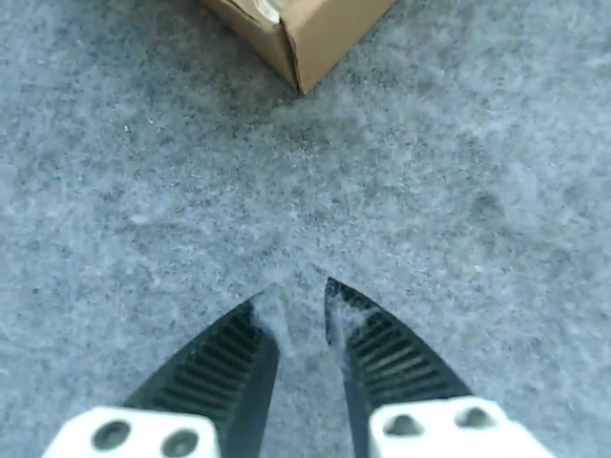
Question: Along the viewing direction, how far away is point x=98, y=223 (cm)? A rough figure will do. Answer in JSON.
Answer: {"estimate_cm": 14}

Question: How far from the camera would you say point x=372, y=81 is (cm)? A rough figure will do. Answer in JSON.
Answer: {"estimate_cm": 14}

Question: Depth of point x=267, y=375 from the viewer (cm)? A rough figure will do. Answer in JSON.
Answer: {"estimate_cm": 11}

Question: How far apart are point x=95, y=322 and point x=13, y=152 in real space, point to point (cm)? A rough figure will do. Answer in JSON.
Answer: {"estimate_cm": 7}

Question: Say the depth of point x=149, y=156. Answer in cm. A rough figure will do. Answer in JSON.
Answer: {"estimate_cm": 14}

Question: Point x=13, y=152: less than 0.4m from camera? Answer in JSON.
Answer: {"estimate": true}

